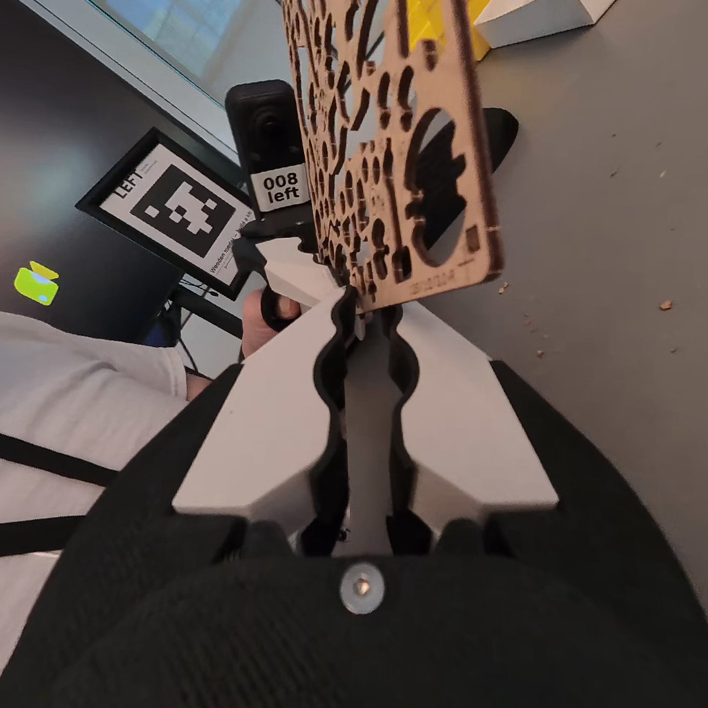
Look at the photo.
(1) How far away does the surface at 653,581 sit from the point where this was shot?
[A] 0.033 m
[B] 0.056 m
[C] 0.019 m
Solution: B
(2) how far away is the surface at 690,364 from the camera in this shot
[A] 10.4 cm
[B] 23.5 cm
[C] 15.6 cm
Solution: A
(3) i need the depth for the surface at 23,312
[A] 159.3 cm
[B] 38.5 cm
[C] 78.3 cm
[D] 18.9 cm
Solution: A
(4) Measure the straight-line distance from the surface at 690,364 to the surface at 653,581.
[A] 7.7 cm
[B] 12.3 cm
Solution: A
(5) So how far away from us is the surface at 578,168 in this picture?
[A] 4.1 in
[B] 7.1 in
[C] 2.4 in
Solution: B
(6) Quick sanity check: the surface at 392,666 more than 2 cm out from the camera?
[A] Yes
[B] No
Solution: A
